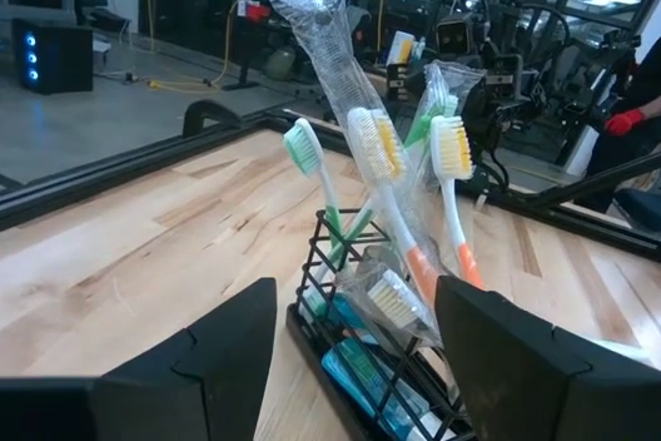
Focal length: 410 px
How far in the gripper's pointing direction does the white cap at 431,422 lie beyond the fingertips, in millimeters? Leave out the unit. 81
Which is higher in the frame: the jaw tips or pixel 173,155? Pixel 173,155
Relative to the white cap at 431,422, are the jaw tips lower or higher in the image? Higher
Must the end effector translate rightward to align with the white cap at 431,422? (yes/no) Yes
